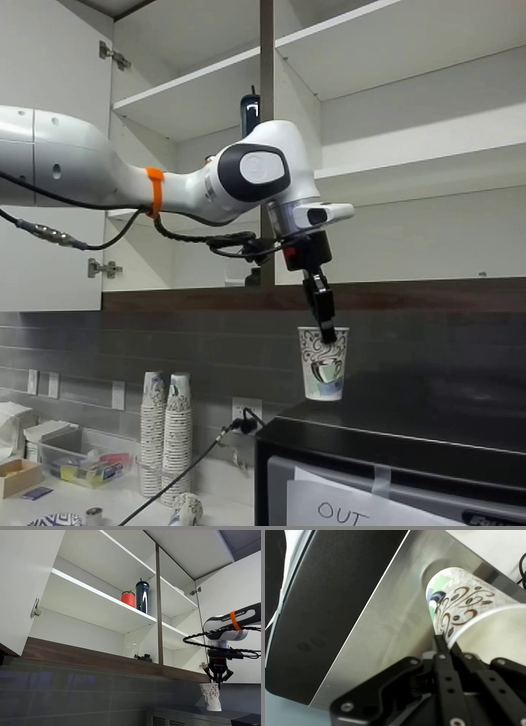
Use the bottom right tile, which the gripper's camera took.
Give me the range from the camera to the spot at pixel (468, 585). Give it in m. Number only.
0.173
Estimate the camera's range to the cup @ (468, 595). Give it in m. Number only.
0.159
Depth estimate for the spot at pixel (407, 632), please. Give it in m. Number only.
0.299
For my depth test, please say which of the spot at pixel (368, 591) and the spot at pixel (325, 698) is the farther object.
spot at pixel (325, 698)
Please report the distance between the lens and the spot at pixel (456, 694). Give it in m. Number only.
0.085
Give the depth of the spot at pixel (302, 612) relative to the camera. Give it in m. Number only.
0.269
